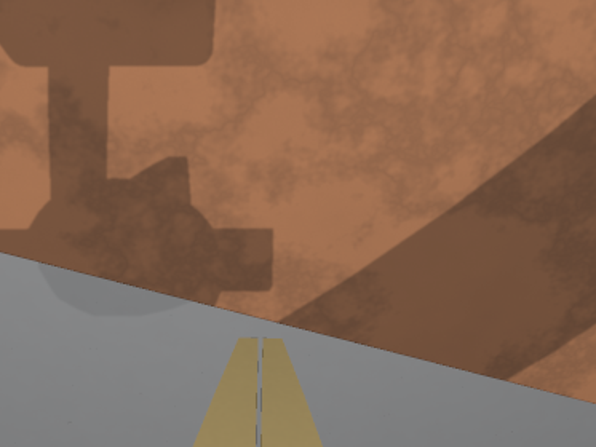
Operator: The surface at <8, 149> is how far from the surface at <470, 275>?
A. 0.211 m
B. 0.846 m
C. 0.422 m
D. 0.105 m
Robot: A. 0.211 m
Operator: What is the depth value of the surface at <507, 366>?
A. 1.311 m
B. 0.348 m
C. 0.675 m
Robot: B. 0.348 m
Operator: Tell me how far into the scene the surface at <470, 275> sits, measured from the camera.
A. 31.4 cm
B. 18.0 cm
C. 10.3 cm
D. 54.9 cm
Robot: A. 31.4 cm
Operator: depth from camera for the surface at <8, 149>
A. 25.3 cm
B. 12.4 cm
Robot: A. 25.3 cm
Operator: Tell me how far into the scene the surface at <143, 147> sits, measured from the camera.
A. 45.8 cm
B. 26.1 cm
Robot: B. 26.1 cm
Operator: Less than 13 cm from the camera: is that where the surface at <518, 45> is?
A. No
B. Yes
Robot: A. No
